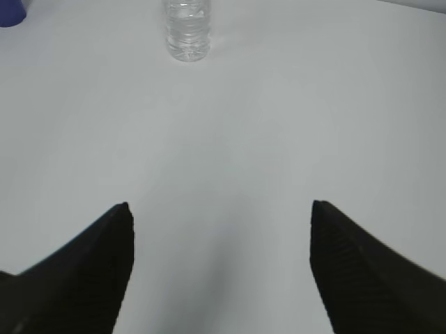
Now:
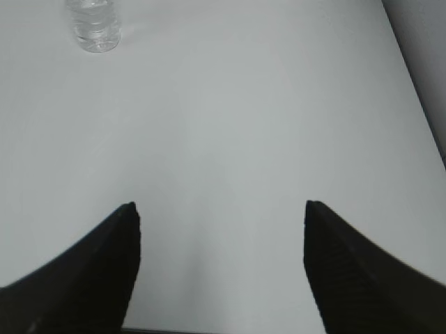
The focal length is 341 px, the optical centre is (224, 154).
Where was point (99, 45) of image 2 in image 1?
[187, 54]
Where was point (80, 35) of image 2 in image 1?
[172, 44]
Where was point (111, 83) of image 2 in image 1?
[194, 96]
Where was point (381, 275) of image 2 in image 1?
on the gripper
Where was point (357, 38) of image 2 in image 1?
out of view
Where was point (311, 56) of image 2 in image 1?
[413, 92]
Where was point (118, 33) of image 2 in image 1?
[208, 44]
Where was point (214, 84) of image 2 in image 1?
[298, 111]
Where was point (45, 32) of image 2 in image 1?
[139, 34]
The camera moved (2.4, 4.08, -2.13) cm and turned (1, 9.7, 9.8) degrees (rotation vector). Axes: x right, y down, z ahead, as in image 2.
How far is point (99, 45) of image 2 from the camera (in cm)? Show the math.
Same point in image 1: (187, 54)
Lens distortion: small
With the camera's turn undone = (187, 54) rotated by (-1, -9.7, -9.8) degrees = (111, 70)
Parallax in y = 70 - 45 = 25 px
Pixels from centre = 70 - 154 = -84 px
Depth = (focal length * move down - pixels from centre * move ahead) / parallax = (341 * 4.08 - (-84) * (-2.13)) / 25 = (1391.28 - 178.92) / 25 = 1212.36 / 25 = 48.5 cm
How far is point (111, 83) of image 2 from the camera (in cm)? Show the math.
Same point in image 1: (194, 96)
Lens distortion: small
With the camera's turn undone = (194, 96) rotated by (-1, -9.7, -9.8) degrees = (125, 111)
Parallax in y = 111 - 83 = 28 px
Pixels from centre = 111 - 154 = -43 px
Depth = (focal length * move down - pixels from centre * move ahead) / parallax = (341 * 4.08 - (-43) * (-2.13)) / 28 = (1391.28 - 91.59) / 28 = 1299.69 / 28 = 46.4 cm
